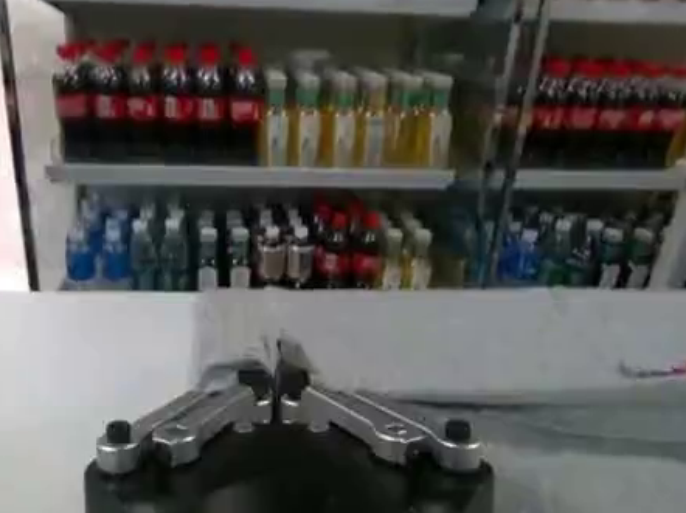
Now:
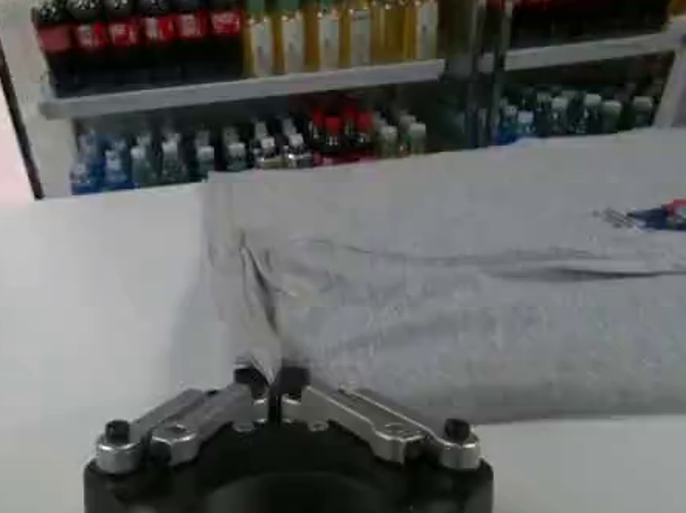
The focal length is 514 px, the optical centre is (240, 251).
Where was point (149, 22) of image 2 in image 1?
[169, 101]
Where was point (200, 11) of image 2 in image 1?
[221, 97]
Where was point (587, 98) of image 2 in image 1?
[589, 223]
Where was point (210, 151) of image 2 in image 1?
[213, 233]
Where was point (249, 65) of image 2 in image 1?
[262, 154]
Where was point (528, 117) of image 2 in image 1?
[533, 235]
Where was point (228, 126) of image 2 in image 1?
[234, 209]
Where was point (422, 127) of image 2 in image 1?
[428, 233]
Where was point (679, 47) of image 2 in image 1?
[682, 189]
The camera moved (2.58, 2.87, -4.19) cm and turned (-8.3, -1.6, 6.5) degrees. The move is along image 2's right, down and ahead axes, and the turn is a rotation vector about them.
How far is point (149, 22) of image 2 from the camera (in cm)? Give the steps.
In image 1: (169, 101)
Lens distortion: small
With the camera's turn undone = (169, 101) rotated by (8.3, 1.6, -6.5) degrees = (158, 26)
Shift in x = 158 - 149 = 9 px, too small to triangulate
Depth by eye: about 104.9 cm
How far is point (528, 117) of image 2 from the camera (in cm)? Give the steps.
In image 1: (533, 235)
Lens distortion: small
With the camera's turn undone = (533, 235) rotated by (8.3, 1.6, -6.5) degrees = (550, 123)
Shift in x = 550 - 528 = 22 px
Pixels from centre = 550 - 240 = 310 px
Depth = (focal length * move right - pixels from centre * move ahead) / shift = (514 * 2.58 - 310 * (-4.19)) / 22 = (1326.12 - (-1298.9)) / 22 = 2625.02 / 22 = 119.3 cm
